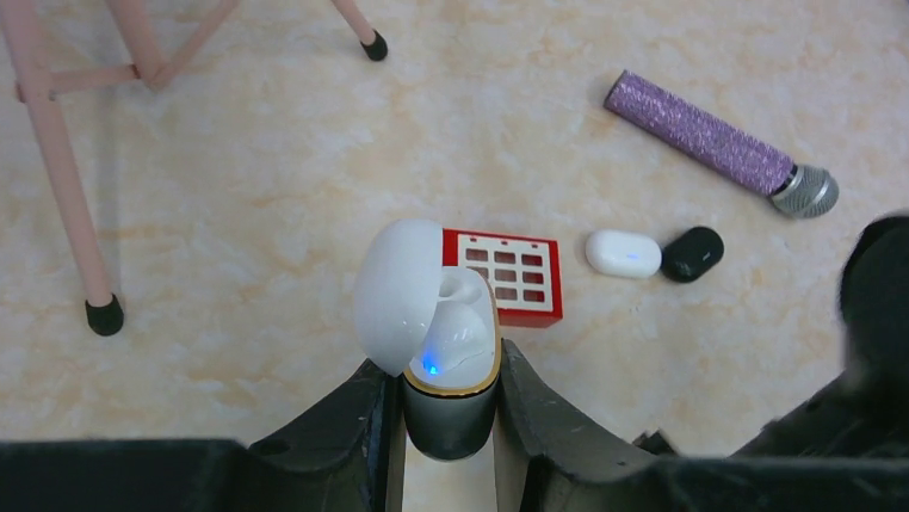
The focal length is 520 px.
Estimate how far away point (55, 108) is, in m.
0.244
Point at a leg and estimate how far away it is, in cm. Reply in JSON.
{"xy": [24, 37], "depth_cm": 22.2}
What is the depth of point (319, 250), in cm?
39.0
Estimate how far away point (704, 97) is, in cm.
54.4
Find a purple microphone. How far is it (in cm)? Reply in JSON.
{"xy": [743, 159], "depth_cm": 47.8}
